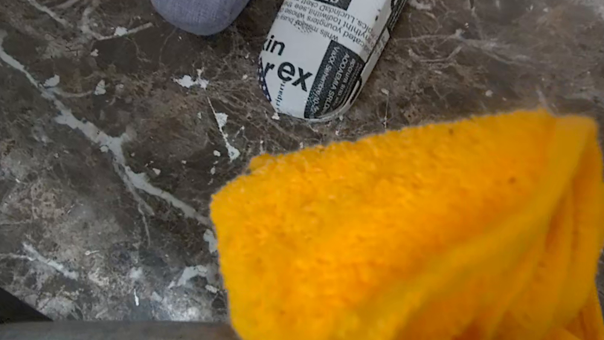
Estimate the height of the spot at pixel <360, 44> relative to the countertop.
3.4 cm
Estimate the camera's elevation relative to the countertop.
23.8 cm
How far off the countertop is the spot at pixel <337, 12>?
3.8 cm
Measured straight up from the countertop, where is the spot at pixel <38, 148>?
0.0 cm
